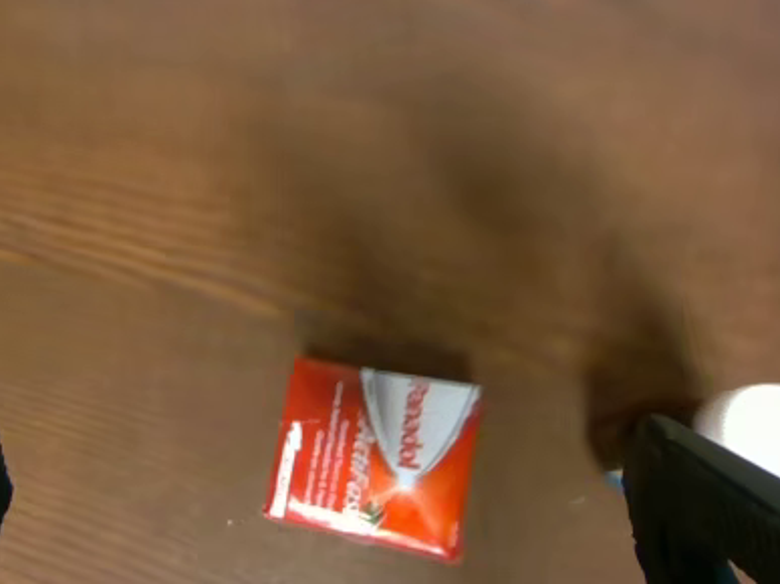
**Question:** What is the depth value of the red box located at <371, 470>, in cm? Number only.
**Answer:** 27.8

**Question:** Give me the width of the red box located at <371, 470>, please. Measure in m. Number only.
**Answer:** 0.081

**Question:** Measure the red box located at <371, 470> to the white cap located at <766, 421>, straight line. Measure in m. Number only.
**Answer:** 0.145

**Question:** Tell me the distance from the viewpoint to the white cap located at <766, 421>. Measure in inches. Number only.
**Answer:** 7.7

